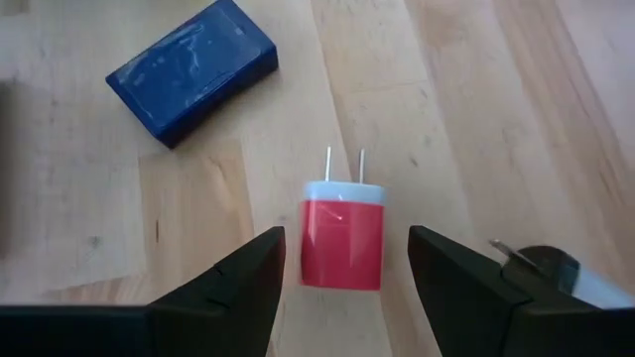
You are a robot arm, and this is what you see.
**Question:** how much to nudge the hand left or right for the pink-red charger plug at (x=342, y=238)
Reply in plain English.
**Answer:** Should be 0.3cm left.

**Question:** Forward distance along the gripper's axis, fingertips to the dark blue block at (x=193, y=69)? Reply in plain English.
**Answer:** The dark blue block at (x=193, y=69): 3.7cm.

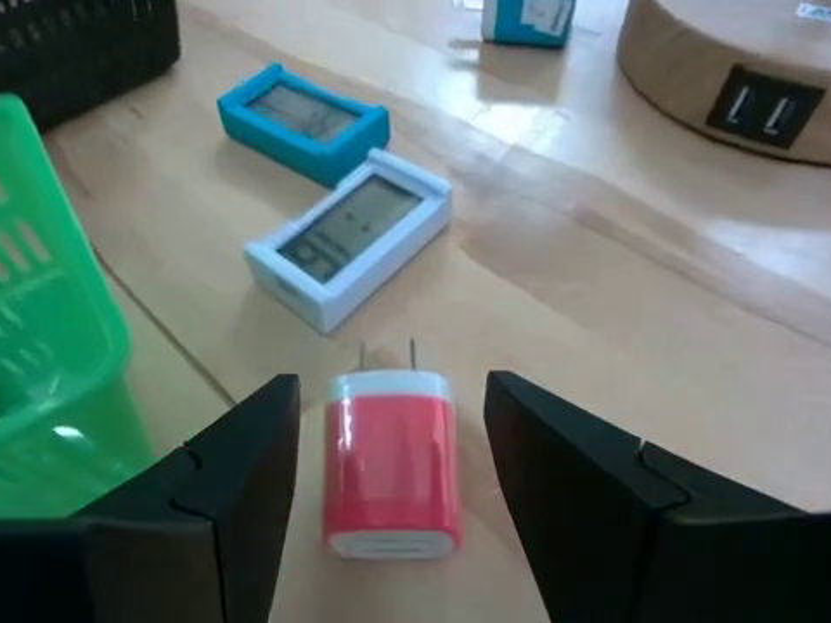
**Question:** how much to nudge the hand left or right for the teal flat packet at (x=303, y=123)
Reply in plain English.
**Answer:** Should be 2.9cm left.

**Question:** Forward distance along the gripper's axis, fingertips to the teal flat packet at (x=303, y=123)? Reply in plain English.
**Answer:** The teal flat packet at (x=303, y=123): 13.3cm.

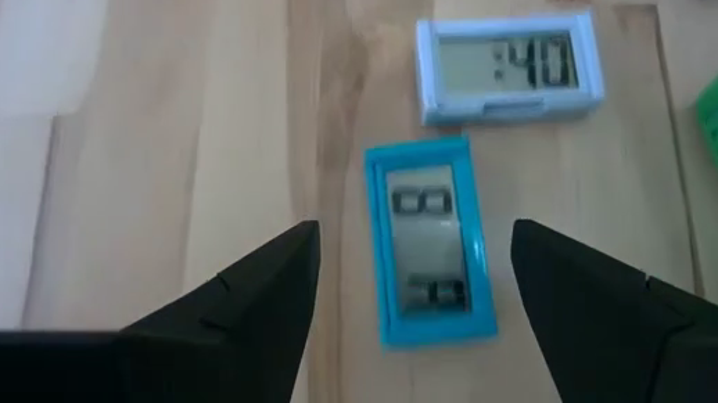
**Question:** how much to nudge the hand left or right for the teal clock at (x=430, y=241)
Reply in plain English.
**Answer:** Should be 0.6cm right.

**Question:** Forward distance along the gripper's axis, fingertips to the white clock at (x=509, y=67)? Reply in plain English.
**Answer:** The white clock at (x=509, y=67): 6.0cm.

